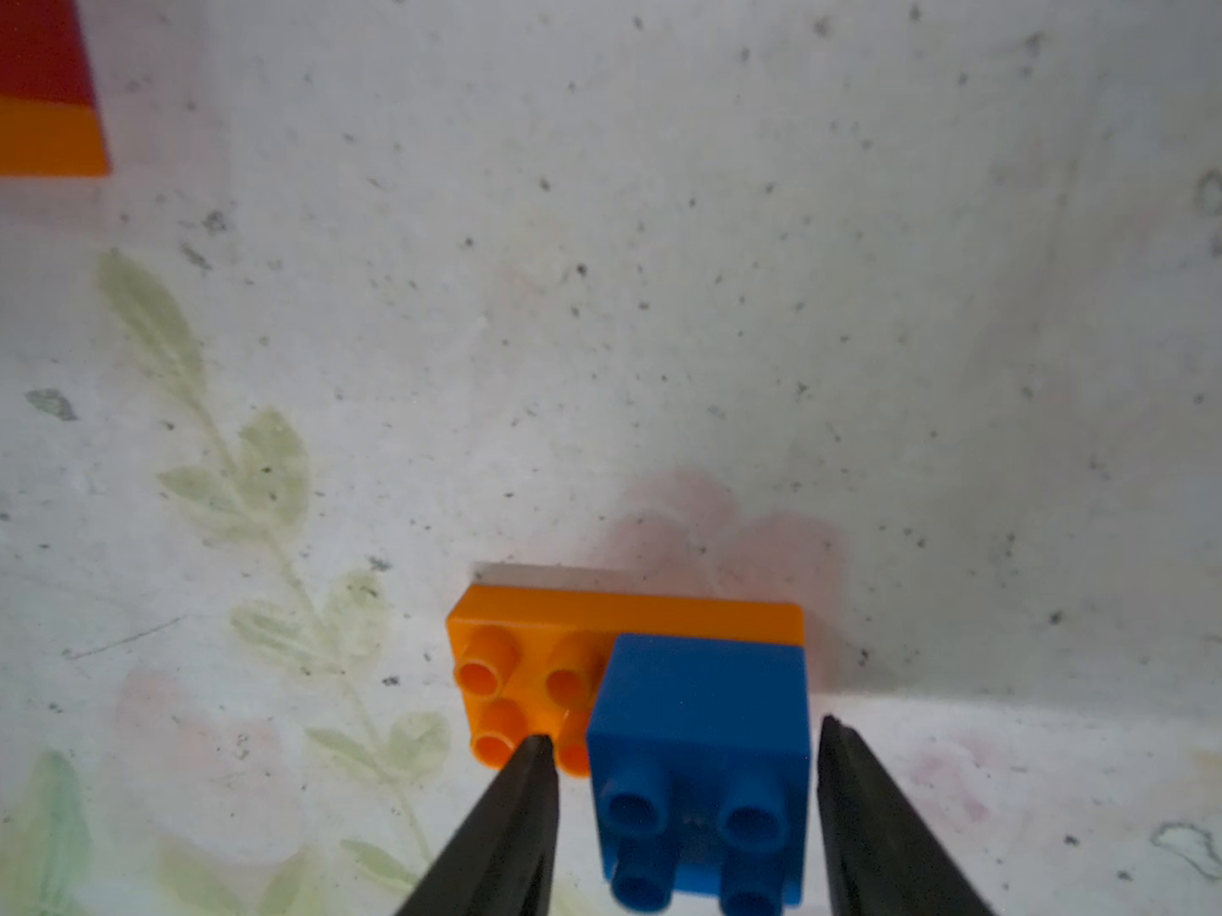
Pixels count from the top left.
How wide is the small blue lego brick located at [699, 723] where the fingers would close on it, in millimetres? 32 mm
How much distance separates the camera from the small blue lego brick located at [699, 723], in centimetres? 8.4 cm
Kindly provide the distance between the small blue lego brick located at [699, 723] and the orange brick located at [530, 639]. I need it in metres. 0.035 m
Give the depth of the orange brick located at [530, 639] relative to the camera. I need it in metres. 0.101 m
